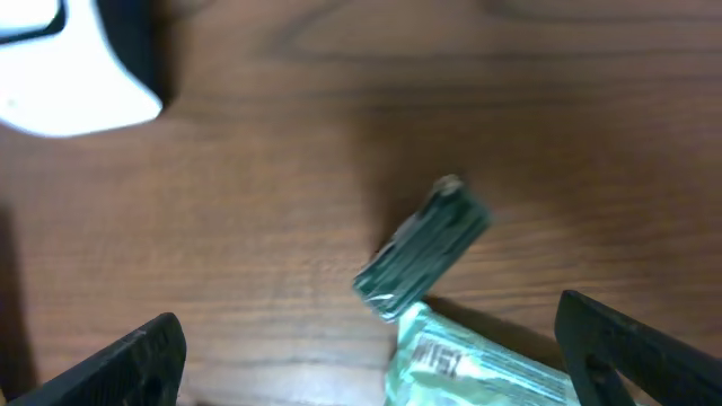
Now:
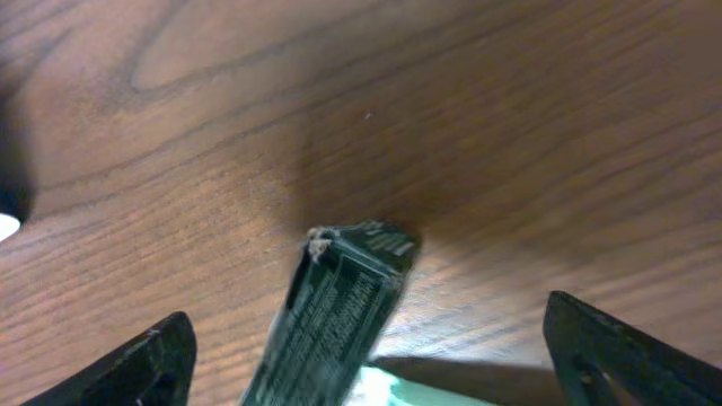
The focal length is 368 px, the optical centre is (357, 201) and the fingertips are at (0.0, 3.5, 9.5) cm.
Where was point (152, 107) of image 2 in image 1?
[296, 68]
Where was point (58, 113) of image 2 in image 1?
[215, 47]
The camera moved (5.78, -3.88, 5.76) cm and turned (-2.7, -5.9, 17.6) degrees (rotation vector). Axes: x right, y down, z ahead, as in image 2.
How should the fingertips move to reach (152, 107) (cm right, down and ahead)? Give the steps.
Match in image 1: (296, 68)
Lens distortion: small
With the camera's turn undone = (296, 68) rotated by (2.7, 5.9, -17.6) degrees = (293, 70)
Shift in x = 293 - 152 = 141 px
Pixels from centre = 293 - 357 = -64 px
Depth = (focal length * move right - pixels from centre * move ahead) / shift = (368 * 5.78 - (-64) * 5.76) / 141 = (2127.04 - (-368.64)) / 141 = 2495.68 / 141 = 17.7 cm
Right of the camera: about -10.0 cm
Down from the camera: about -4.6 cm
From the fingertips = (right, down, depth) - fingertips = (-10.0, -4.6, 17.7) - (0.0, 3.5, 9.5) = (-10.0, -8.1, 8.2) cm
Between the fingers? no
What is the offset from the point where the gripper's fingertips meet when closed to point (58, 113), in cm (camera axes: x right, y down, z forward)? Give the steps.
Match in image 1: (215, 47)
Lens distortion: small
With the camera's turn undone = (215, 47) rotated by (2.7, 5.9, -17.6) degrees = (213, 77)
Shift in x = 213 - 58 = 155 px
Pixels from centre = 213 - 357 = -144 px
Depth = (focal length * move right - pixels from centre * move ahead) / shift = (368 * 5.78 - (-144) * 5.76) / 155 = (2127.04 - (-829.44)) / 155 = 2956.48 / 155 = 19.1 cm
Right of the camera: about -15.8 cm
Down from the camera: about -4.6 cm
From the fingertips = (right, down, depth) - fingertips = (-15.8, -4.6, 19.1) - (0.0, 3.5, 9.5) = (-15.8, -8.1, 9.6) cm
Between the fingers? no
